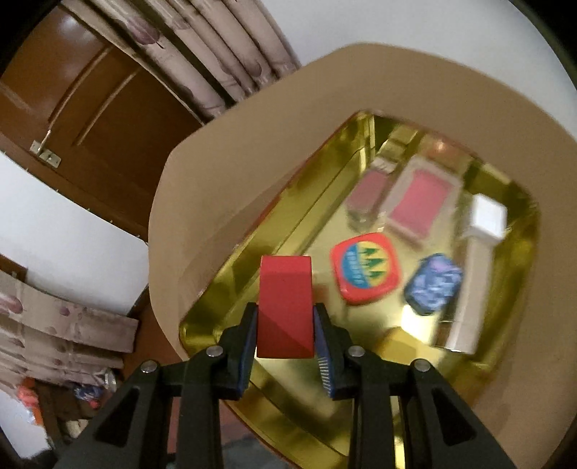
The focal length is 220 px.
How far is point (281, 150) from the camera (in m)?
0.256
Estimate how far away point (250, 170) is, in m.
0.257
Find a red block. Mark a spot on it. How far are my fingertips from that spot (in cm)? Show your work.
Where the fingertips would meet: at (286, 308), depth ≈ 12.9 cm
Red block: at (285, 331), depth ≈ 10.8 cm
Ahead = object depth - fingertip depth = 10.8 - 12.9 = -2.1 cm
Right of the fingertips ≈ -0.1 cm
Down from the fingertips ≈ 0.7 cm
Total distance = √(ahead² + right² + down²) = √((-2.1)² + (-0.1)² + 0.7²) = 2.2 cm
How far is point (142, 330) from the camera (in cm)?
131.5
